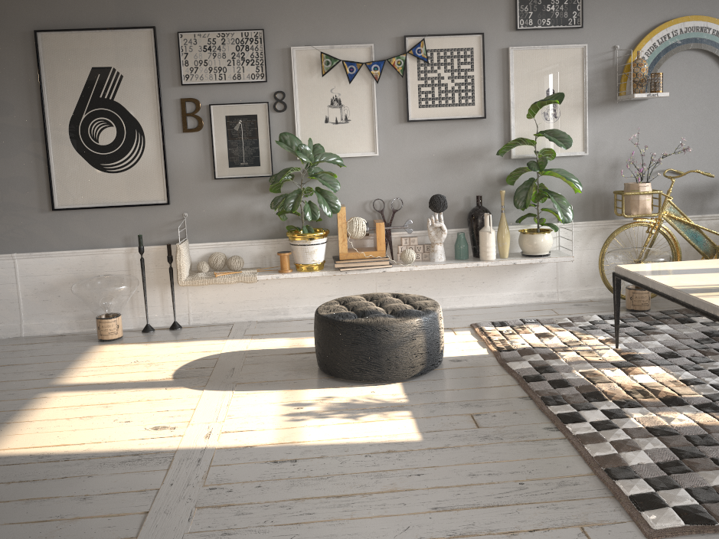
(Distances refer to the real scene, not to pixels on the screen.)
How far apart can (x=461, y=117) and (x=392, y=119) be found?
1.64 ft

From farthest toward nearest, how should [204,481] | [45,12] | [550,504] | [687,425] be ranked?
[45,12] → [687,425] → [204,481] → [550,504]

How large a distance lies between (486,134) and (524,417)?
2456 millimetres

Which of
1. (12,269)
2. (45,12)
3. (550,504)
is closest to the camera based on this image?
(550,504)

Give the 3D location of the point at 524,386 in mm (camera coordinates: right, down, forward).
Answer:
(825, 582, 3430)

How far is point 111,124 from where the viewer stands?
4688mm

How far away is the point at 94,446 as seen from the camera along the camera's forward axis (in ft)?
9.92

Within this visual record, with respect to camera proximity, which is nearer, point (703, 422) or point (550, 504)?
point (550, 504)

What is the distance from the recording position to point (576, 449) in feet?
9.02

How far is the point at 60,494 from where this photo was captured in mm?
2615

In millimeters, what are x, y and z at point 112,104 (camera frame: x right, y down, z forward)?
(-1719, -1147, 4665)

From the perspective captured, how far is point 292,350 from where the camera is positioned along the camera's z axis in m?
4.26

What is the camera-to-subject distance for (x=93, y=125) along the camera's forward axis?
4681mm

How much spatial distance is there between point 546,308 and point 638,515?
2.76 meters

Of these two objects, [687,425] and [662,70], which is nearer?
[687,425]

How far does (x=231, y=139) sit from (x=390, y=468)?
2.87m

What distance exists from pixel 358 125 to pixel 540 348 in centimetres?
201

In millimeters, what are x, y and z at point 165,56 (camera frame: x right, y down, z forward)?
(-1355, -1485, 4646)

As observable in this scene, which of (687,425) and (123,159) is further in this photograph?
(123,159)

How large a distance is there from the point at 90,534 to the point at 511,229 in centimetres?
355

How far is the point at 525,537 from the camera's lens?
7.19 ft

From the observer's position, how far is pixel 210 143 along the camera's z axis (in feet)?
15.7

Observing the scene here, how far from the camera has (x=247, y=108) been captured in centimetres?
473
